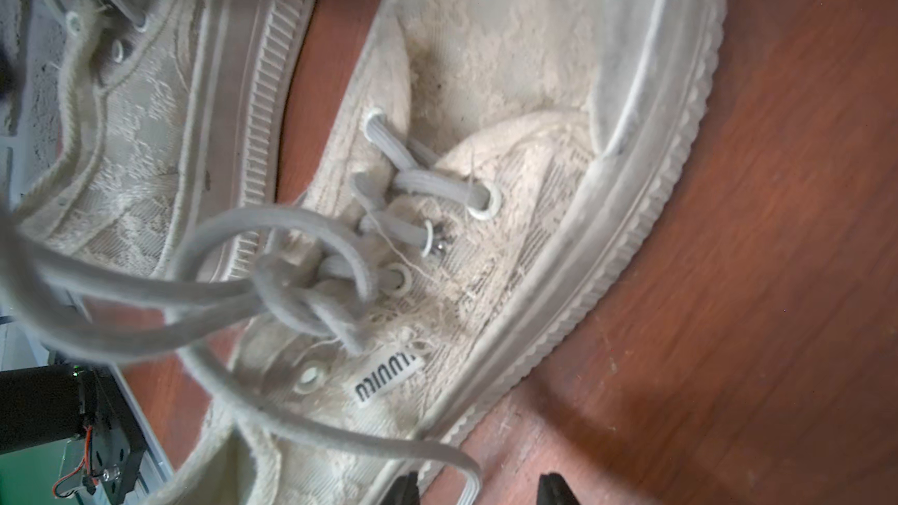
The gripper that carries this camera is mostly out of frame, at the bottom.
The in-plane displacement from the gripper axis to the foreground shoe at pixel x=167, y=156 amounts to 5.5 inches left and 2.8 inches up.
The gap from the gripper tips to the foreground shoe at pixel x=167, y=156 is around 7.4 inches.
